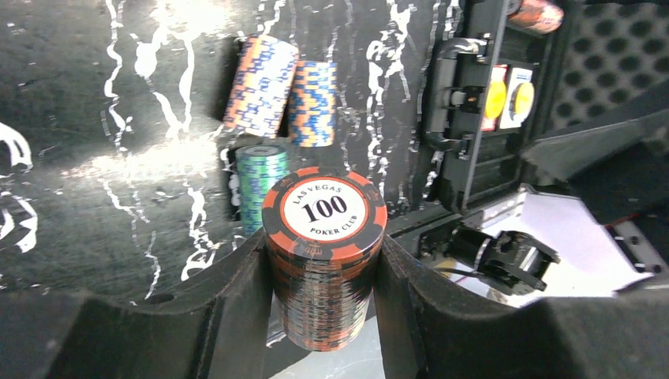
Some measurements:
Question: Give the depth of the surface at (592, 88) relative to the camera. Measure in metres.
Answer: 0.55 metres or so.

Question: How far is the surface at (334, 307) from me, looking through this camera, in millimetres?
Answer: About 115 millimetres.

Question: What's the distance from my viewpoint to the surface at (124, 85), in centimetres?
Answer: The camera is 22 centimetres from the surface at (124, 85).

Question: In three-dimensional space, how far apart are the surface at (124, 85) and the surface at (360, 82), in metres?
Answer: Around 0.21 metres, point to point.

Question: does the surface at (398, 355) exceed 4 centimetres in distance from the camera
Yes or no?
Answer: Yes.

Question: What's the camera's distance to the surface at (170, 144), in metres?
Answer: Estimated at 0.24 metres.

